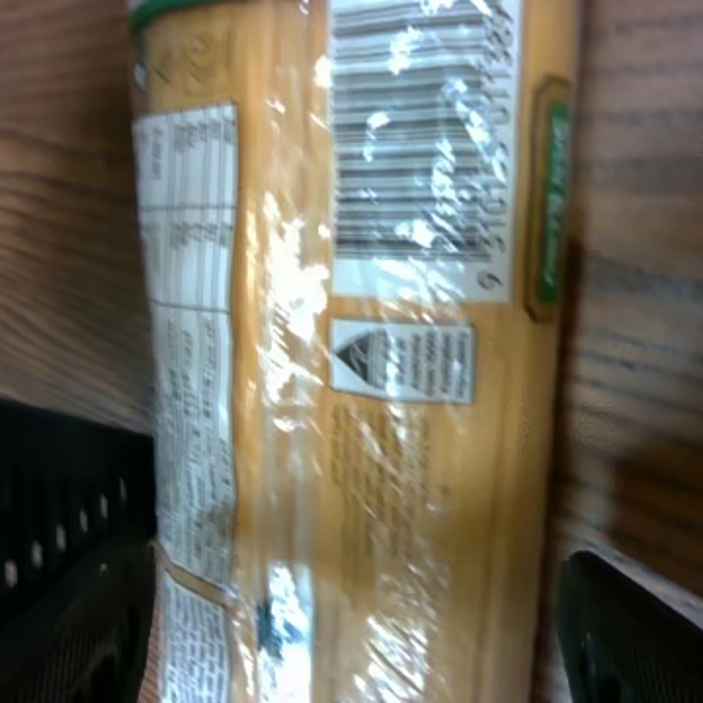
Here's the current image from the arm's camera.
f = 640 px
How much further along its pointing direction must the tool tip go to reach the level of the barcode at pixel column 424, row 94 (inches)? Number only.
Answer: 0.8
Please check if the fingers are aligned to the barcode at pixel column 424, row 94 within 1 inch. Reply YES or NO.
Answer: NO
